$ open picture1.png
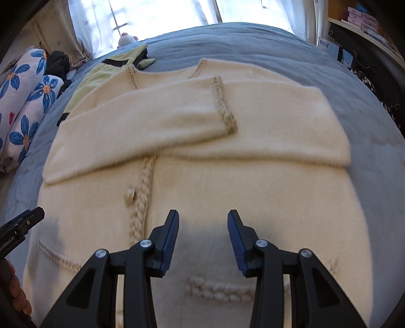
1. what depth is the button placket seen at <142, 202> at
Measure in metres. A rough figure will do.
0.15
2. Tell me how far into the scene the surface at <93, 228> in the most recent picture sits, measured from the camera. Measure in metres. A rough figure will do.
0.14
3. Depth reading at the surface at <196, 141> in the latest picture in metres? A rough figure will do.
0.18
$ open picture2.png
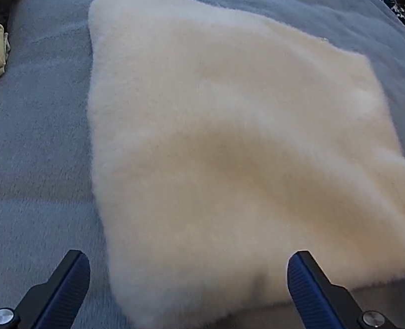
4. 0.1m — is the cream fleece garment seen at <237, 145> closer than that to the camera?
No
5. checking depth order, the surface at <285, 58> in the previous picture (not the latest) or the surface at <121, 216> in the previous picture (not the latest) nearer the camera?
surface at <121, 216> in the previous picture (not the latest)
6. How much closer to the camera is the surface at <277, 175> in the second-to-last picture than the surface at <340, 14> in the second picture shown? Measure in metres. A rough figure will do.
0.36
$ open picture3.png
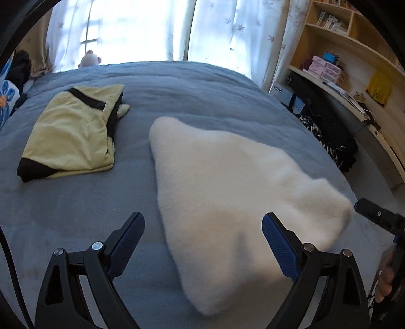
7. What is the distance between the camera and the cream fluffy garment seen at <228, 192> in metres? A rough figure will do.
0.21
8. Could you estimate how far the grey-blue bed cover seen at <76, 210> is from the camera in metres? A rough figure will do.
0.20
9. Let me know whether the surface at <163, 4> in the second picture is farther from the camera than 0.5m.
No
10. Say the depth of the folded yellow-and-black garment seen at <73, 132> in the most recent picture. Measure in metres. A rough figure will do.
0.26
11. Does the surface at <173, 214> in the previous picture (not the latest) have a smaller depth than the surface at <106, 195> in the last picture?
Yes
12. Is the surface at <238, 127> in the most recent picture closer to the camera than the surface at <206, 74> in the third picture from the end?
No
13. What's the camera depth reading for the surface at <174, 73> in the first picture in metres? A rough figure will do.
0.29
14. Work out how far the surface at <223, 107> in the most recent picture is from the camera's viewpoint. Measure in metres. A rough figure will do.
0.52
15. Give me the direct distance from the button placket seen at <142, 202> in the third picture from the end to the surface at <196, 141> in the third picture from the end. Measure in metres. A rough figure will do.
0.09
